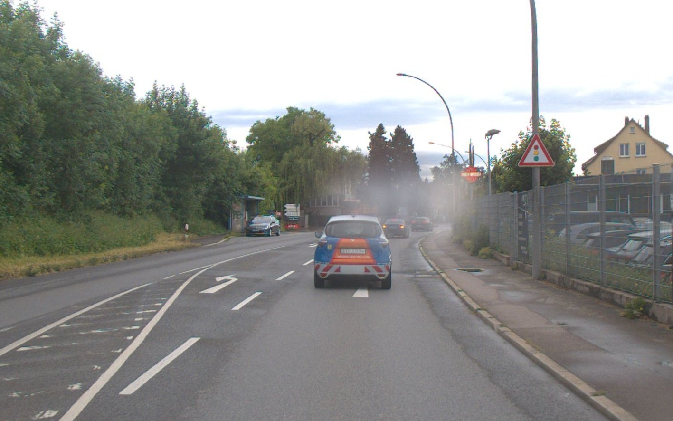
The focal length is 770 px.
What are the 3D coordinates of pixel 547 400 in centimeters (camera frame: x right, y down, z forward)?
(181, 155, 657)

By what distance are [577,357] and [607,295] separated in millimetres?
5489

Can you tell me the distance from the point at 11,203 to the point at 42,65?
4389mm

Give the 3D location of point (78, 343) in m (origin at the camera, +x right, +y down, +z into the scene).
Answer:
(-3.05, 1.50, 9.03)

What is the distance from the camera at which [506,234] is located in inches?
975

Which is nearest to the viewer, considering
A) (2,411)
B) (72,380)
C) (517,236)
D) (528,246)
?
(2,411)

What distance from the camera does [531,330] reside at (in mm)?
10047

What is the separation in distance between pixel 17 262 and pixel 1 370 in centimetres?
1521

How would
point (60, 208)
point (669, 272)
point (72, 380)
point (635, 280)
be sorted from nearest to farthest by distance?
point (72, 380), point (669, 272), point (635, 280), point (60, 208)

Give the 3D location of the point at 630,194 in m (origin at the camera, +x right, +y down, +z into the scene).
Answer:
(4.66, -0.25, 12.19)

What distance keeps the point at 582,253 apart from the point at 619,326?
194 inches

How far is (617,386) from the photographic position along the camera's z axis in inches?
266

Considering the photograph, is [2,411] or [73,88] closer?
[2,411]

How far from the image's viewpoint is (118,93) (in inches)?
1381

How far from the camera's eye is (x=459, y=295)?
15.2 meters

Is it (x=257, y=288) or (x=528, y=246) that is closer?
(x=257, y=288)

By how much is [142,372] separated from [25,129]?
2160cm

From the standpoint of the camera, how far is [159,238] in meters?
38.6

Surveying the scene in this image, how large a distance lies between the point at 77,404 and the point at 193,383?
1137 mm

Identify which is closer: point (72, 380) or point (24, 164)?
point (72, 380)

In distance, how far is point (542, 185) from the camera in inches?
1232

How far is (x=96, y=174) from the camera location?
95.8ft

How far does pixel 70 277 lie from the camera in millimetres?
19028
